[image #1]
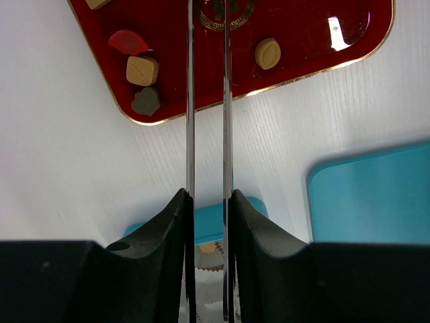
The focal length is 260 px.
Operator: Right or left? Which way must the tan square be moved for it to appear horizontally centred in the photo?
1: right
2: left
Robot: 1
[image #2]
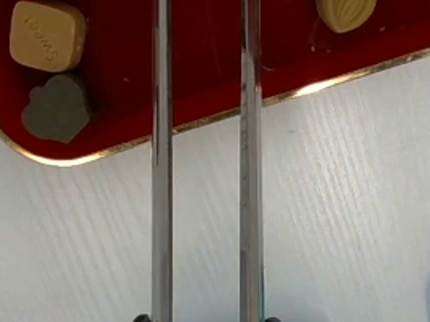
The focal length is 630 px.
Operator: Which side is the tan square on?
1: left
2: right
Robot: 1
